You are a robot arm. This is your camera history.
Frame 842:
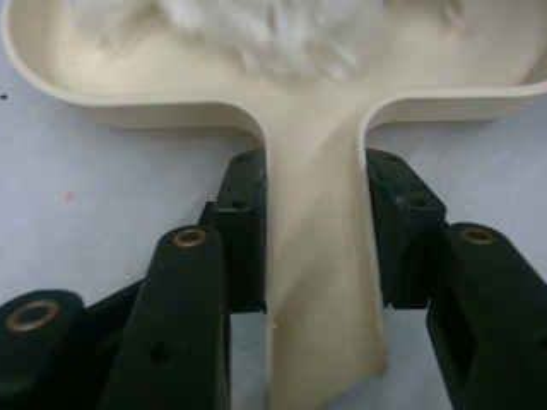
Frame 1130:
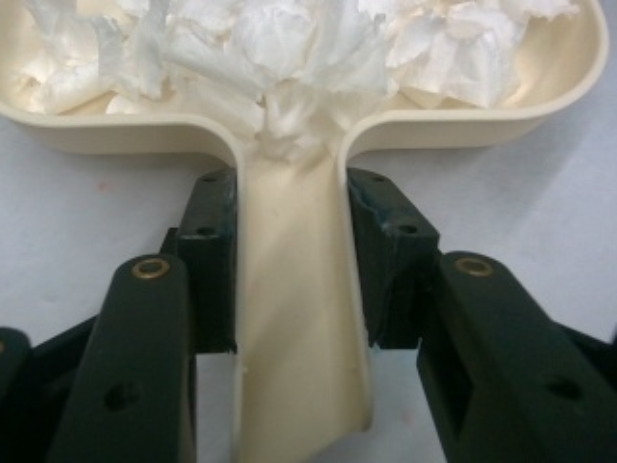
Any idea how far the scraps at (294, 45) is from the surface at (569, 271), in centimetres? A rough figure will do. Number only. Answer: 10
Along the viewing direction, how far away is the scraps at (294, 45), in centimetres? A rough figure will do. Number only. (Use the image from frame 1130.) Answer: 10
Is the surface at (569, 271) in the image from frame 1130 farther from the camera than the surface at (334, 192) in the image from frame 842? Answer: yes
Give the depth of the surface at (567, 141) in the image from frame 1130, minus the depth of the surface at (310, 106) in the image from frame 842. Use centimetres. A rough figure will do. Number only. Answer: 3
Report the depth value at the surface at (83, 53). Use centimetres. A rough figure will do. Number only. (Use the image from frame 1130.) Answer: 11
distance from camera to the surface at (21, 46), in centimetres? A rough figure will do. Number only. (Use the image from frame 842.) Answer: 10
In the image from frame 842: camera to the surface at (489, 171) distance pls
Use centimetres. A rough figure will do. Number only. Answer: 12
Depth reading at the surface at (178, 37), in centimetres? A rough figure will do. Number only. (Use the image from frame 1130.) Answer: 10
